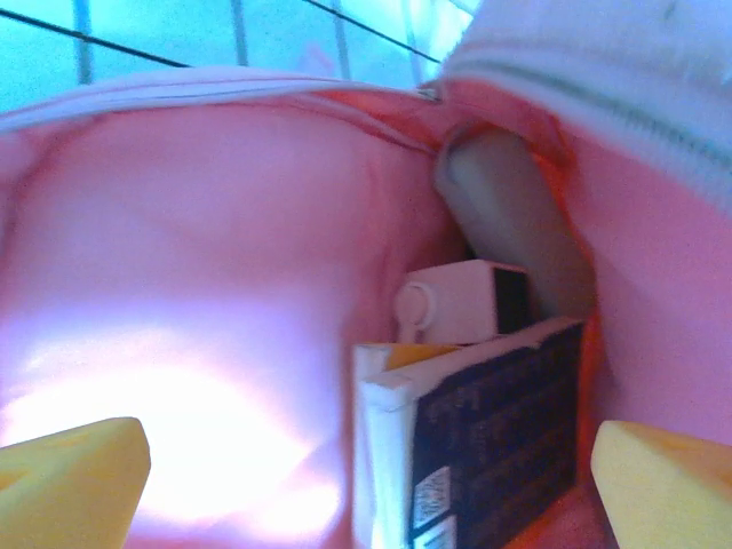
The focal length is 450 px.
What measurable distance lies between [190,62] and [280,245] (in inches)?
5.24

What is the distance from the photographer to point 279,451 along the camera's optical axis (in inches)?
11.01

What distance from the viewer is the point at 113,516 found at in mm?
83

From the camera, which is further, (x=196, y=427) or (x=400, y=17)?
(x=400, y=17)

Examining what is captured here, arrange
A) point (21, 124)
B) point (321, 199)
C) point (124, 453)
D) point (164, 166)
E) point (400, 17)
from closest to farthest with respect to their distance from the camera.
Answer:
point (124, 453) → point (21, 124) → point (164, 166) → point (321, 199) → point (400, 17)

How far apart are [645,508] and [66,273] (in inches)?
9.80

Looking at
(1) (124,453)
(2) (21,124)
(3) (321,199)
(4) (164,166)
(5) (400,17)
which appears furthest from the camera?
(5) (400,17)

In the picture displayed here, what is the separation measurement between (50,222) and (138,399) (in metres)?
0.100

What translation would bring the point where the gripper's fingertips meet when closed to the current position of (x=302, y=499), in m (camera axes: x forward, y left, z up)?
(0.190, 0.040, -0.106)

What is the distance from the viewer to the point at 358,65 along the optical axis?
404 millimetres

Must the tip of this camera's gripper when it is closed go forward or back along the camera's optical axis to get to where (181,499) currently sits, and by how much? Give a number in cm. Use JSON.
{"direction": "forward", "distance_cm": 14.5}

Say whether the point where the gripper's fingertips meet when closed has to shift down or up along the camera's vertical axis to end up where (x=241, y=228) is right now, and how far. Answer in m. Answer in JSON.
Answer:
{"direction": "up", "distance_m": 0.066}

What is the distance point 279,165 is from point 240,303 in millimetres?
103

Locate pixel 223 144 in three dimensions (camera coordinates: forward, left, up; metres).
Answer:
(0.291, 0.091, 0.086)

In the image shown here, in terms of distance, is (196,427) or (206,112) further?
(206,112)

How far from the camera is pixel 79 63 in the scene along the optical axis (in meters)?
0.249

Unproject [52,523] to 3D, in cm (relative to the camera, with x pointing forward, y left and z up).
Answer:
(6.7, 4.7, -3.7)

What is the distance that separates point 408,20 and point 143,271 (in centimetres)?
39.0

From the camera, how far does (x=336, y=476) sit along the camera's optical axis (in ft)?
0.989

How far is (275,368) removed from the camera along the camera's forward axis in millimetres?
287

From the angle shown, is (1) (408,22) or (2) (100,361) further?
(1) (408,22)

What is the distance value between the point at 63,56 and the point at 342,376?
0.253 meters

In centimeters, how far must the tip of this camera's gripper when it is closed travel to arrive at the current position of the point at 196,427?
18.9

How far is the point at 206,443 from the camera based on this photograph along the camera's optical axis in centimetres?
25.2

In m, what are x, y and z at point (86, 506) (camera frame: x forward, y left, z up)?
(0.075, 0.046, -0.038)

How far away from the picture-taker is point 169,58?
285 mm

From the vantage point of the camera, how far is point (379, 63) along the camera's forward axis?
42.4cm
